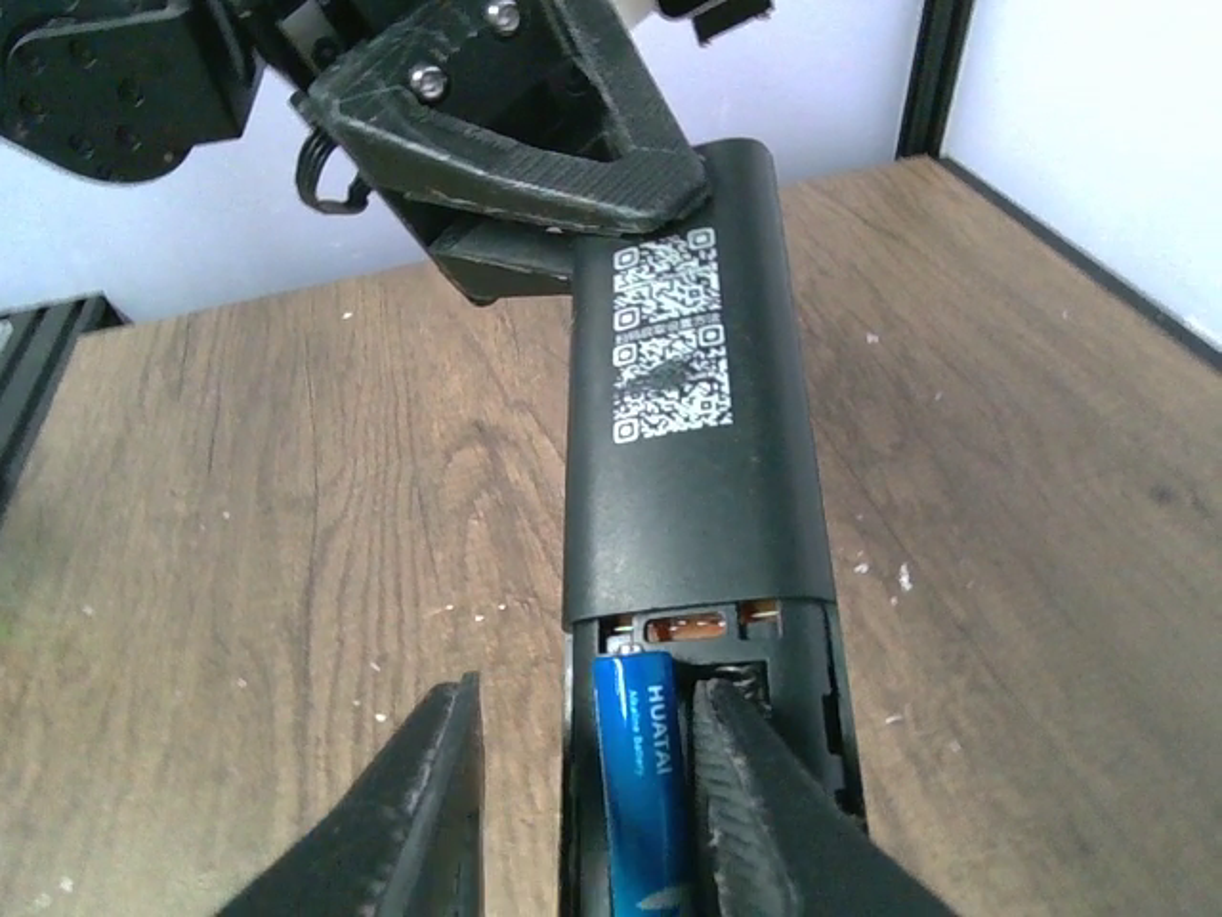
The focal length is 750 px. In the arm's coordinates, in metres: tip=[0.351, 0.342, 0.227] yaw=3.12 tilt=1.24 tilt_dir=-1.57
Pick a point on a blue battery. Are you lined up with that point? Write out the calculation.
Blue battery: at (634, 682)
Going straight down, the gripper lands at: (619, 727)
Offset right in the image ~ 0.002 m
Offset up in the image ~ 0.001 m
Image right, in the arm's axes = (cos(yaw), sin(yaw)) = (cos(3.12), sin(3.12)) = (-1.000, 0.022)
Image up, in the arm's axes = (-sin(yaw), cos(yaw)) = (-0.022, -1.000)
Move = offset right * image right + offset up * image up = 0.002 * (-1.000, 0.022) + 0.001 * (-0.022, -1.000) = (-0.002, -0.001) m
New position = tip + move = (0.351, 0.342) + (-0.002, -0.001) = (0.349, 0.341) m
Length of the move = sqrt((-0.002)**2 + (-0.001)**2) = 0.002 m
Lined up (within 0.02 m)? 0.002 < 0.02, so yes
